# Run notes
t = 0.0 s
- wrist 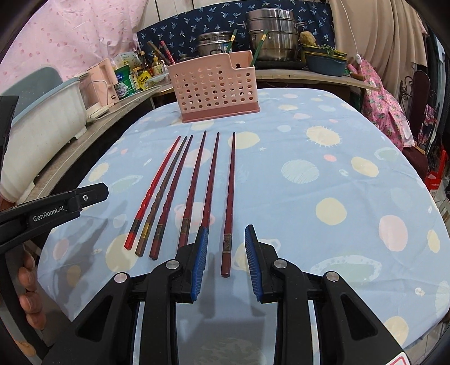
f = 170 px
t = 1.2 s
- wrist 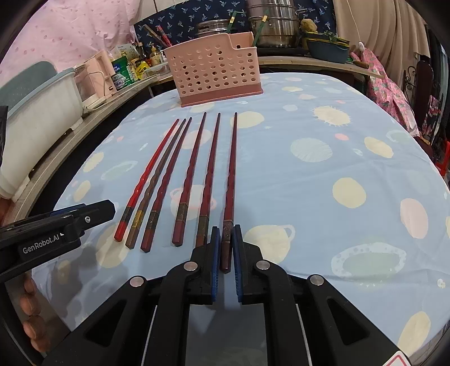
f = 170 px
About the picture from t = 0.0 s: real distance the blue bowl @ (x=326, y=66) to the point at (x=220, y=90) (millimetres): 666
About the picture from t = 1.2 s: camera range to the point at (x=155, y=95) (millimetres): 723
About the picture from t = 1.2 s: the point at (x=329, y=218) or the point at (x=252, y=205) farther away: point at (x=252, y=205)
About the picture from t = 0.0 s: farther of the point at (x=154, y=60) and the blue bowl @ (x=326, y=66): point at (x=154, y=60)
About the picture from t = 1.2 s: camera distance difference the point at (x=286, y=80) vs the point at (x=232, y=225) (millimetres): 251
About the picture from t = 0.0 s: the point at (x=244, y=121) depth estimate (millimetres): 328
